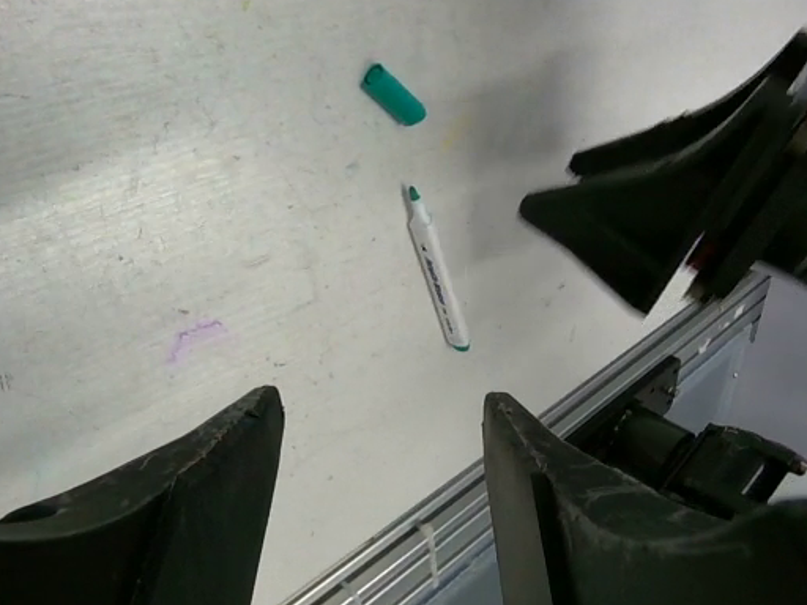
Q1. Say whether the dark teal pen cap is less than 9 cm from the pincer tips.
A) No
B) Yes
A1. A) No

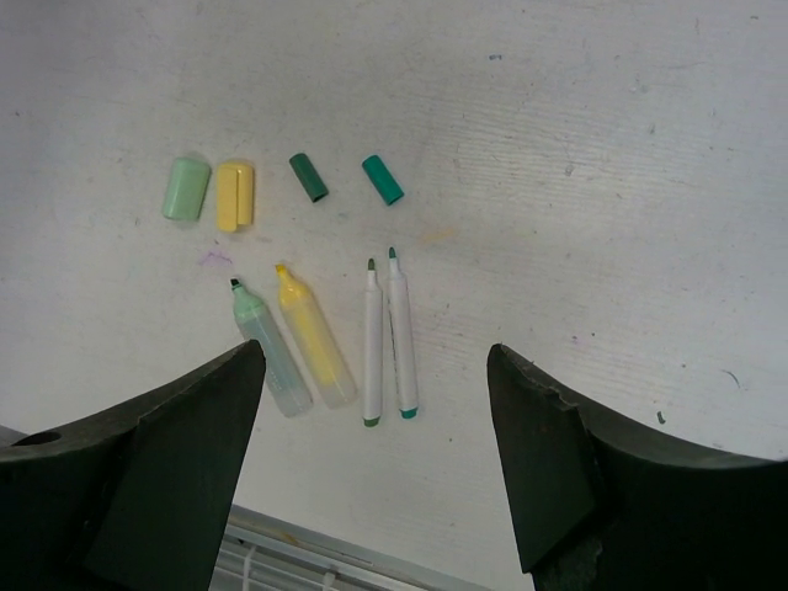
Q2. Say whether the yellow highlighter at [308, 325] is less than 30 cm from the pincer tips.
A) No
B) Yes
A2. B) Yes

